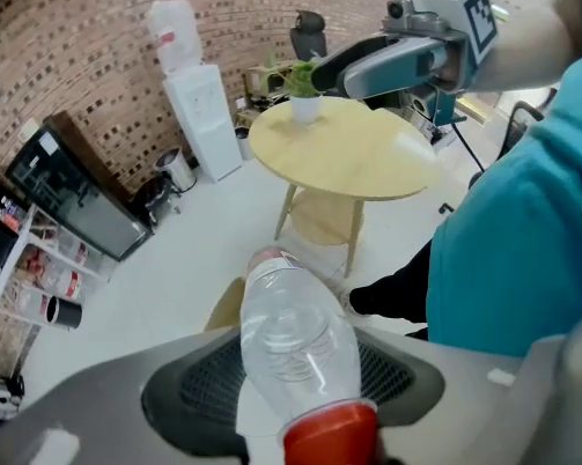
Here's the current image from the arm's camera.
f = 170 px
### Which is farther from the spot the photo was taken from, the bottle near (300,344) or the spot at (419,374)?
the bottle near (300,344)

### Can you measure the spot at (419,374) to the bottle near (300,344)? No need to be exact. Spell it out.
two inches

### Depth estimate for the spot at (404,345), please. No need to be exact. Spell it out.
two inches

